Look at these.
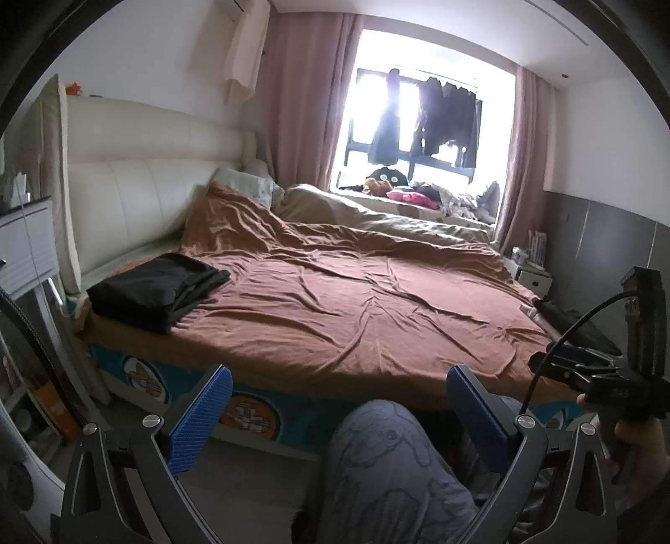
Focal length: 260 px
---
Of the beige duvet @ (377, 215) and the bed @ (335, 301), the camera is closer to the bed.
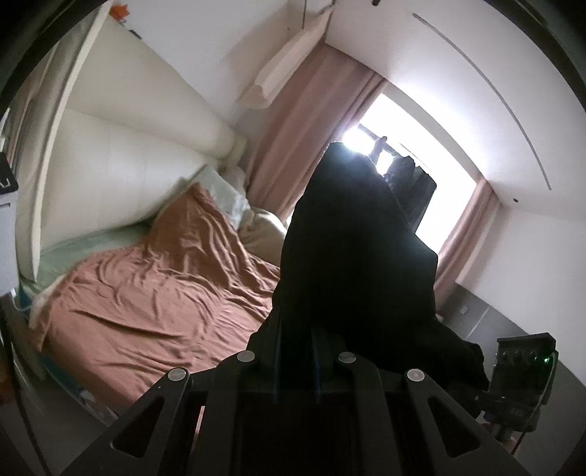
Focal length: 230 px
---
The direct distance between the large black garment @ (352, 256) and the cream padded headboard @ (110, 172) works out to 755 millimetres.
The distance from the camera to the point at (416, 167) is 2229 millimetres.
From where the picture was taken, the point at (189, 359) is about 457 millimetres away.
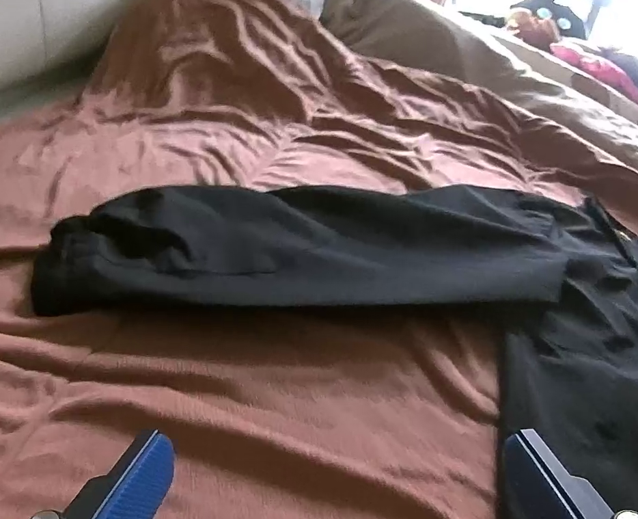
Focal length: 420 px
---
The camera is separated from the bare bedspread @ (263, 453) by 213 millimetres.
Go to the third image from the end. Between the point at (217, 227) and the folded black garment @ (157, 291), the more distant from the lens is the point at (217, 227).
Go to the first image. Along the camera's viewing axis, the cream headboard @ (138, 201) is 742 millimetres out.
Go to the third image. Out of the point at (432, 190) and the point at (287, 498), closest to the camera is the point at (287, 498).
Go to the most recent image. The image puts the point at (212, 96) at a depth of 622 millimetres.
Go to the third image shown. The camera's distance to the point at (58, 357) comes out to 224 millimetres.
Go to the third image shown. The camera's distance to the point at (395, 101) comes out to 741 millimetres.
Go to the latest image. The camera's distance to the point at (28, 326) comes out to 239 millimetres.
